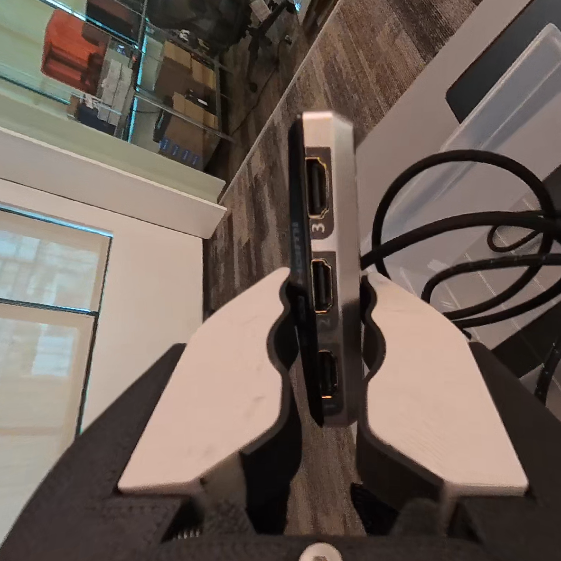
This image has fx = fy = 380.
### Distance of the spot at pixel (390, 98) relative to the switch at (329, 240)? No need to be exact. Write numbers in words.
one hundred eighty-seven centimetres

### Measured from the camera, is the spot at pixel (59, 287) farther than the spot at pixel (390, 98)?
yes

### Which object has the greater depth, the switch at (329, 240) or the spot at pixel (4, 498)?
the spot at pixel (4, 498)

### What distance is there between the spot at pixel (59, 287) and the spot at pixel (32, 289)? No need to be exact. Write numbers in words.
fifteen centimetres

